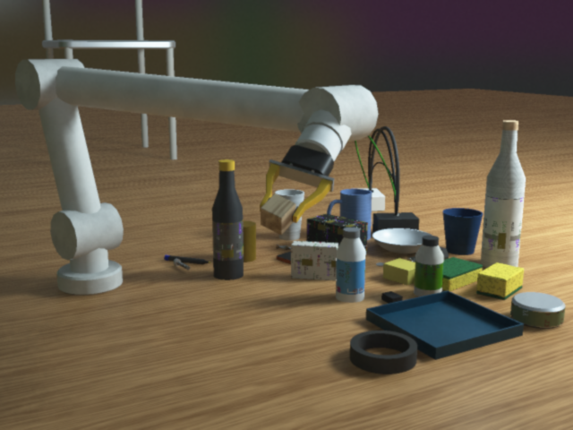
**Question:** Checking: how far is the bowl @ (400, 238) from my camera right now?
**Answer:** Maybe 1.60 meters.

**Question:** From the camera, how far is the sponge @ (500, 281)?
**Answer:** Around 1.24 meters.

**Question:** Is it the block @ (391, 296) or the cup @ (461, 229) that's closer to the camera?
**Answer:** Pretty sure it's the block.

